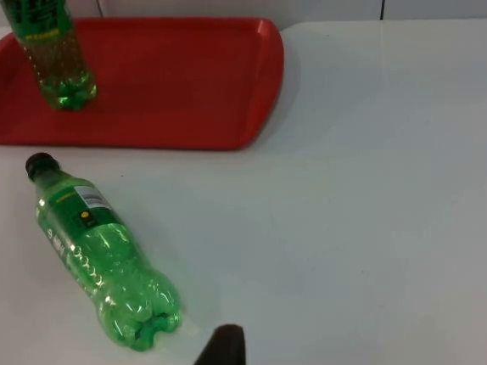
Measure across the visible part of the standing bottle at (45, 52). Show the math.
Real size: about 5.8 cm
Endpoints: (28, 60), (77, 38)
Size in pixels = sqrt((77 - 28)^2 + (60 - 38)^2) = 54 px
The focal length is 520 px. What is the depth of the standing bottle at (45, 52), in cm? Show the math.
Distance = focal length * real size / size in pixels = 520 * 5.8 / 54 = 55.9 cm
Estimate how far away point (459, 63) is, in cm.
64.9
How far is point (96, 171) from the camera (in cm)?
56.4
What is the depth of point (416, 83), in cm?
62.8
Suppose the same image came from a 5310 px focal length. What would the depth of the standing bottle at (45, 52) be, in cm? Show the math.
Distance = focal length * real size / size in pixels = 5310 * 5.8 / 54 = 570.3 cm
